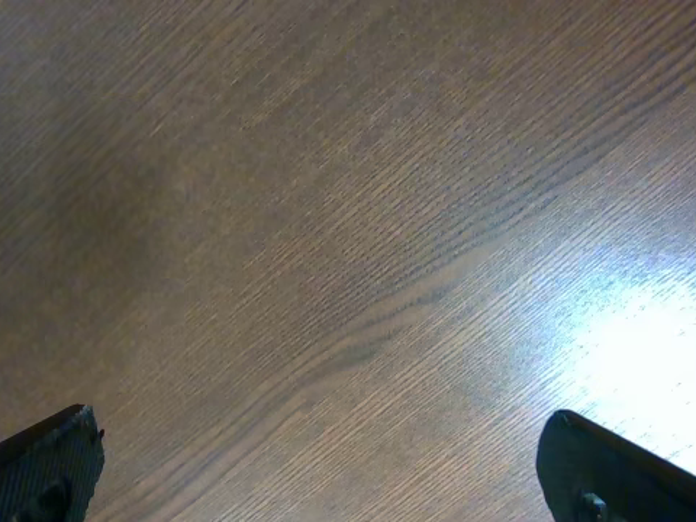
Going straight from the surface at (308, 344) to the surface at (506, 442) covers 124 millimetres.
The direct distance between the surface at (65, 334) and the surface at (585, 347) works out to 290 millimetres.
The range from the camera to the surface at (506, 442) is 267 millimetres.
Relative to the camera, the surface at (585, 347) sits at a depth of 264 millimetres.
